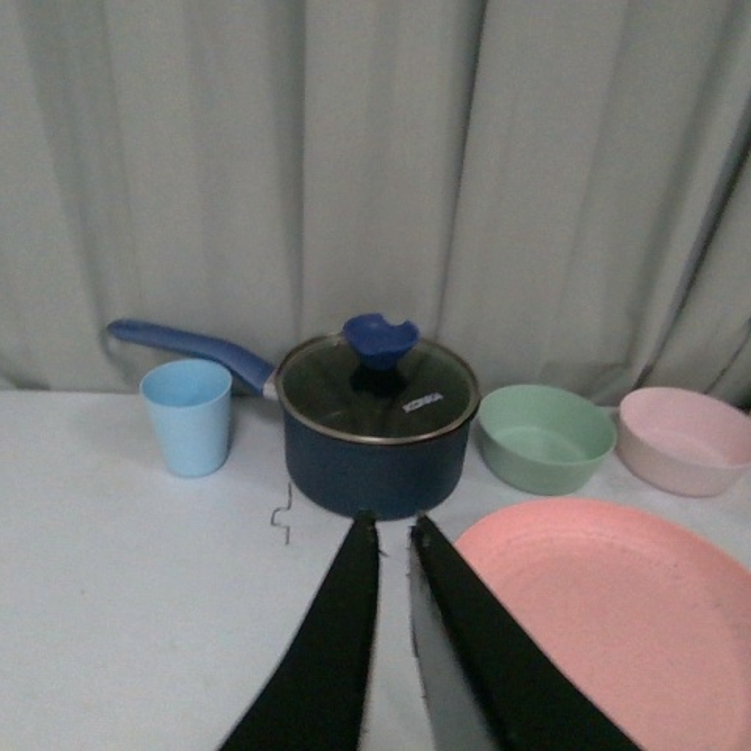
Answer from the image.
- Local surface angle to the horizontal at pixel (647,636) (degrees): 4
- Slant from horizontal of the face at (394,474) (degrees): 86
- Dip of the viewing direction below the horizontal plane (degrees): 32
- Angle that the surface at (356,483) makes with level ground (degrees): 85
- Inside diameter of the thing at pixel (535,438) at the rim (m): 0.112
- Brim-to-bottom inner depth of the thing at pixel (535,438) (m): 0.044
